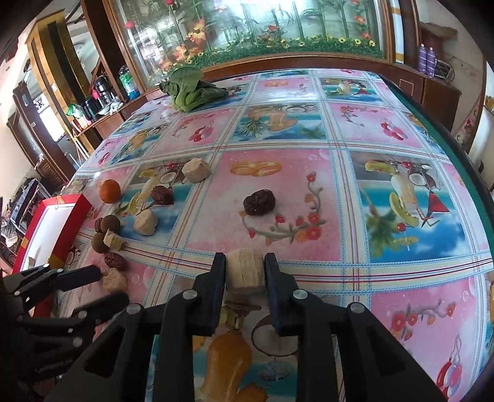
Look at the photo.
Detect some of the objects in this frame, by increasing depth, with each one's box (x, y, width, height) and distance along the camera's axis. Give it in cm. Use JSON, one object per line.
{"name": "beige irregular chunk", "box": [226, 248, 39, 45], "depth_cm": 10.6}
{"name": "beige irregular chunk", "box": [103, 268, 24, 25], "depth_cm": 12.9}
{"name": "dark red dried date", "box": [104, 252, 23, 19], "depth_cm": 14.3}
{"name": "dark red dried date", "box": [243, 189, 32, 27], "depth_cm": 14.5}
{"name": "beige irregular chunk", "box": [103, 229, 22, 21], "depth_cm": 15.4}
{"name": "brown round ball", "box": [91, 233, 18, 21], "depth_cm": 15.8}
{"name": "beige irregular chunk", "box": [133, 209, 25, 27], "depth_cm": 16.2}
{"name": "brown round ball", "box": [100, 215, 21, 19], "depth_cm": 17.3}
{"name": "dark red dried date", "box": [151, 186, 23, 19], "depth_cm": 18.4}
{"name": "beige irregular chunk", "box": [182, 158, 29, 25], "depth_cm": 18.6}
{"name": "brown round ball", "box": [99, 179, 22, 25], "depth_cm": 20.6}
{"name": "green leafy vegetable", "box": [160, 66, 68, 46], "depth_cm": 32.5}
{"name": "clear plastic bottle", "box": [119, 65, 21, 35], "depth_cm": 96.2}

